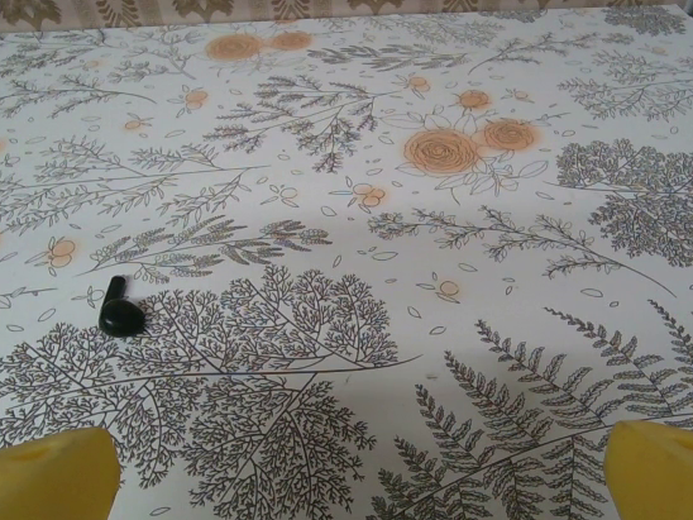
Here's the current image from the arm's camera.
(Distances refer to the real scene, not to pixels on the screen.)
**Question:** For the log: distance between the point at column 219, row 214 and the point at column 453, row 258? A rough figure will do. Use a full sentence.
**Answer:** The 3D distance between the point at column 219, row 214 and the point at column 453, row 258 comes to 4 inches.

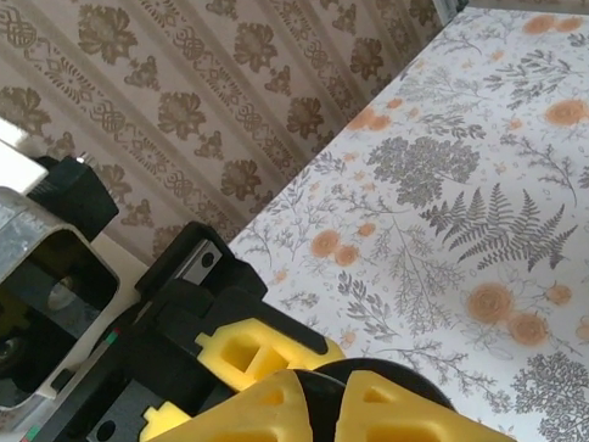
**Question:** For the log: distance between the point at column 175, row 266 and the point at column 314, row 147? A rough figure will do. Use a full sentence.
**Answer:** The 3D distance between the point at column 175, row 266 and the point at column 314, row 147 comes to 25 inches.

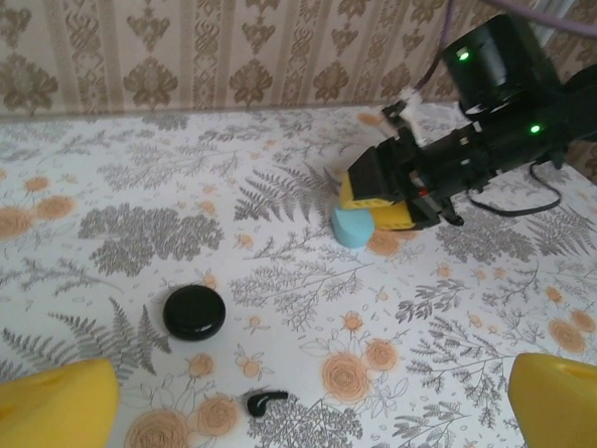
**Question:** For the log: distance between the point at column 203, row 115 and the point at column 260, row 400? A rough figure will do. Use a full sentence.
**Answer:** The 3D distance between the point at column 203, row 115 and the point at column 260, row 400 comes to 15 inches.

